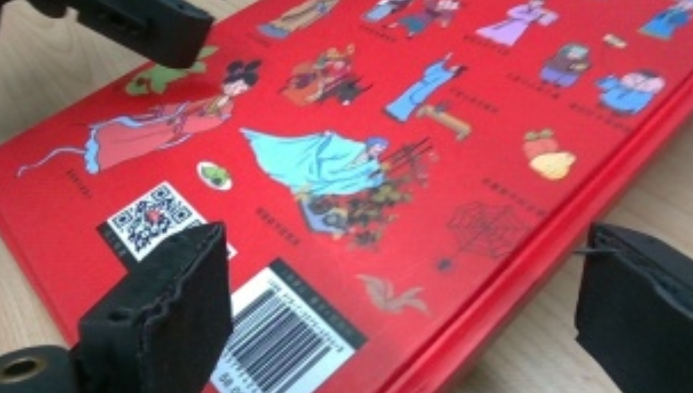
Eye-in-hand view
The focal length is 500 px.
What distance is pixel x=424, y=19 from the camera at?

I'd say 8 inches.

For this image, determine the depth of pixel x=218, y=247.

Approximately 3 inches.

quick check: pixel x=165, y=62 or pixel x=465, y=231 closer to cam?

Pixel x=465, y=231 is closer to the camera.

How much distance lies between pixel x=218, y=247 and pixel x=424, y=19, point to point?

Best guess: 6 inches.

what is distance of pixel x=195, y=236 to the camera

About 3 inches.

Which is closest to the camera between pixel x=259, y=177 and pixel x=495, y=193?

pixel x=495, y=193

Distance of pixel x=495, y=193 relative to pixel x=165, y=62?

Around 5 inches, point to point.

